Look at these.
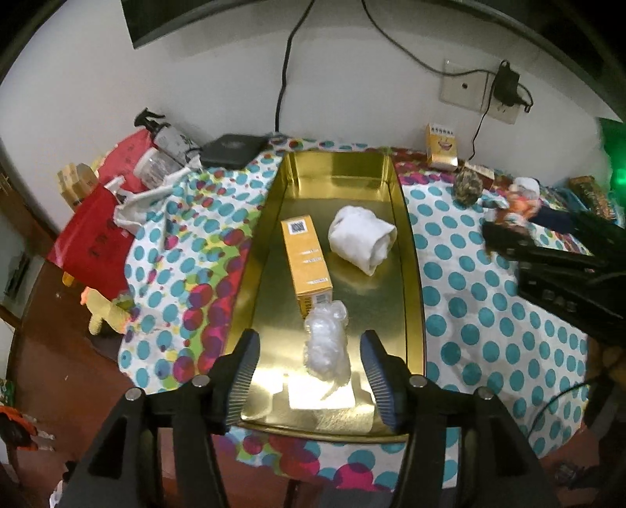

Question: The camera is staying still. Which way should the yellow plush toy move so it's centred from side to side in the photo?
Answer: Right

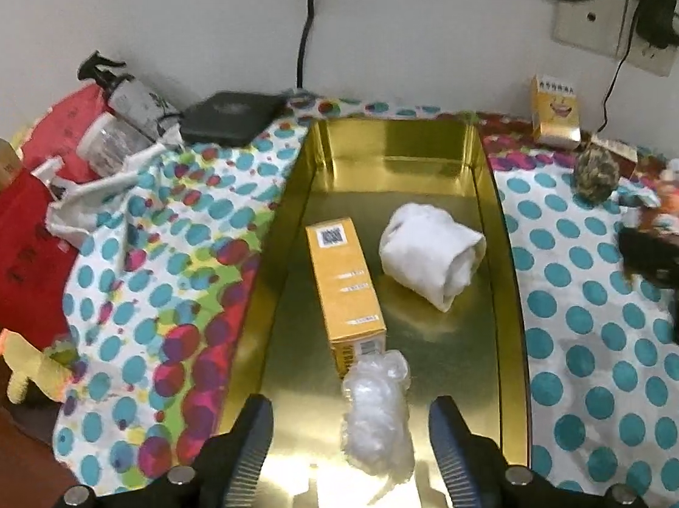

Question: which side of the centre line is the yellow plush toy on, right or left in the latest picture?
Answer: Left

